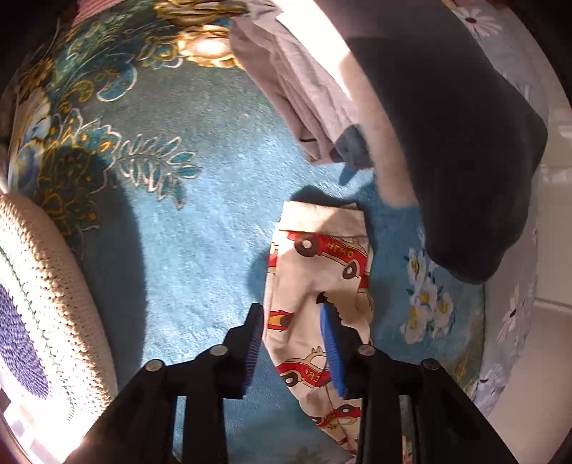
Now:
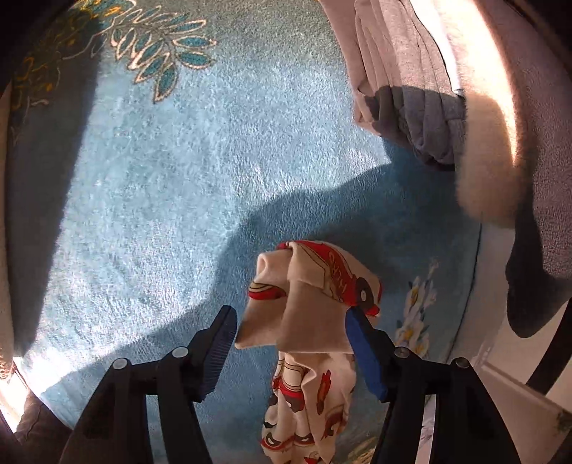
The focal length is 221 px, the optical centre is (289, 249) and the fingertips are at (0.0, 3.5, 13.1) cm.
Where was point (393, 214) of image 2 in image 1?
[368, 212]
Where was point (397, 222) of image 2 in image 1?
[375, 216]
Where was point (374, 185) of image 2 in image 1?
[341, 200]
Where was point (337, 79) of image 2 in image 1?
[284, 137]
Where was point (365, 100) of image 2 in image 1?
[308, 145]
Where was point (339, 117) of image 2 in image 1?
[295, 166]
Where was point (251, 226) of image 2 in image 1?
[265, 261]
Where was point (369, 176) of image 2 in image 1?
[335, 196]
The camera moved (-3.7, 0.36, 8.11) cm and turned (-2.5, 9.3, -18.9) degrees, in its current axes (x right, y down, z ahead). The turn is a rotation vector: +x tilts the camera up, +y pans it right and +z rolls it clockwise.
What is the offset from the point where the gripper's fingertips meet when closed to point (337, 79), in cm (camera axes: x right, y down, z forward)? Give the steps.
Same point in image 1: (284, 137)
Lens distortion: too large to triangulate
Estimated depth ~ 13.9 cm
Right of the camera ~ 4.0 cm
Down from the camera ~ -14.0 cm
Offset = (right, down, depth) - fingertips = (4.0, -14.0, 13.9) - (0.0, 3.5, 13.1) = (4.0, -17.5, 0.8) cm
Would closing now pinch that exact spot? no
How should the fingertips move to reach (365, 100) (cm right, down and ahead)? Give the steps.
Same point in image 1: (308, 145)
Lens distortion: too large to triangulate
Estimated depth ~ 14.4 cm
Right of the camera ~ 6.3 cm
Down from the camera ~ -12.3 cm
Offset = (right, down, depth) - fingertips = (6.3, -12.3, 14.4) - (0.0, 3.5, 13.1) = (6.3, -15.8, 1.3) cm
Would closing now pinch that exact spot? no
